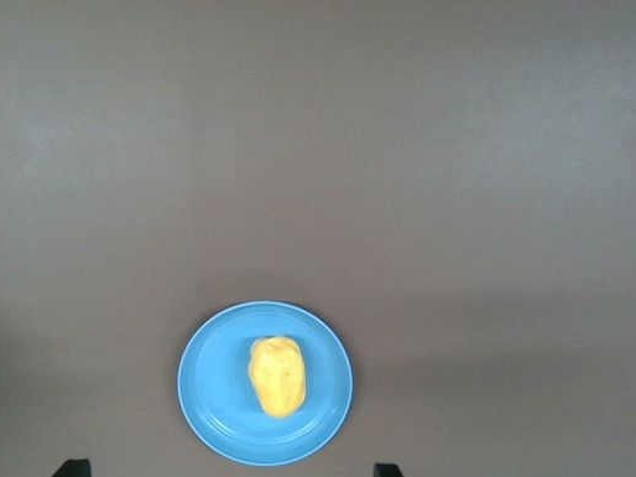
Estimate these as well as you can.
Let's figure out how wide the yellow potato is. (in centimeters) roughly 5.8 cm
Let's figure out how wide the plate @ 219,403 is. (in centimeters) roughly 19.8 cm
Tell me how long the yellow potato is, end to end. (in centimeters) roughly 8.8 cm
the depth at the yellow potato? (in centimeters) roughly 50.3 cm
